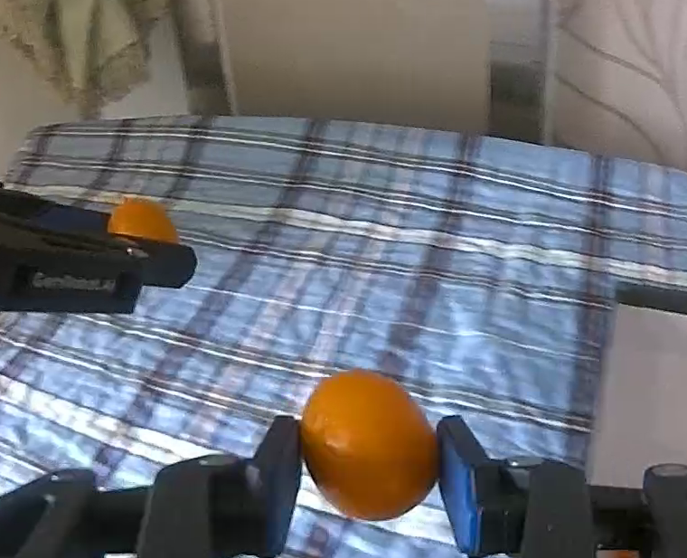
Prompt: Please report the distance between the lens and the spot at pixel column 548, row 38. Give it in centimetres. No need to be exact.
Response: Approx. 56 centimetres.

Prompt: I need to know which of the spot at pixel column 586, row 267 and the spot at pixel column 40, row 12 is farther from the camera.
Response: The spot at pixel column 40, row 12.

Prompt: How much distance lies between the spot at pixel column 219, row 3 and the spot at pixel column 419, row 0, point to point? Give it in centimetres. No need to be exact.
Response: Approx. 22 centimetres.

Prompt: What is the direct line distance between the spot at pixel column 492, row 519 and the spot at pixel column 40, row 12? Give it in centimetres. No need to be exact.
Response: Approx. 62 centimetres.

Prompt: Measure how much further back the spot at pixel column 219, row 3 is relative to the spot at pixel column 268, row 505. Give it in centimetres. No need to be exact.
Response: Approx. 56 centimetres.

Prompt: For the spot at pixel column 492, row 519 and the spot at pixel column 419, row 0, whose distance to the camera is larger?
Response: The spot at pixel column 419, row 0.

